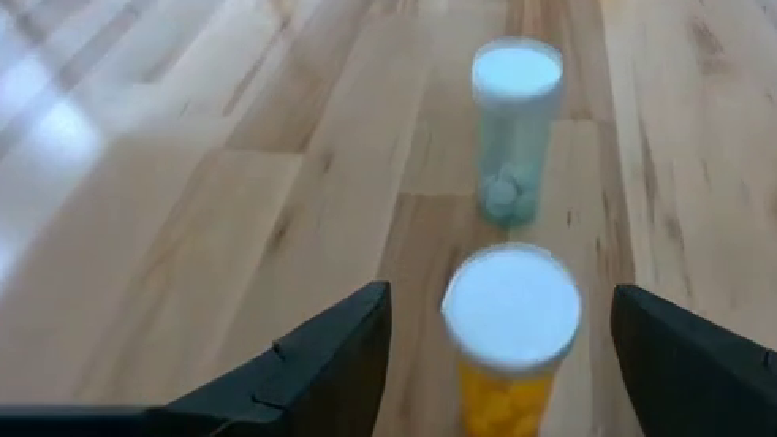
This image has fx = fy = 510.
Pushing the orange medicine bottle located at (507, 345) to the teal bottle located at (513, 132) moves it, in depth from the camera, farther
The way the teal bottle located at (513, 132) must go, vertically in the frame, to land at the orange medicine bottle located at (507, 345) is down.
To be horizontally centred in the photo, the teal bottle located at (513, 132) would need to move left.
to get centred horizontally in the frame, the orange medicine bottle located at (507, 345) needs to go left.
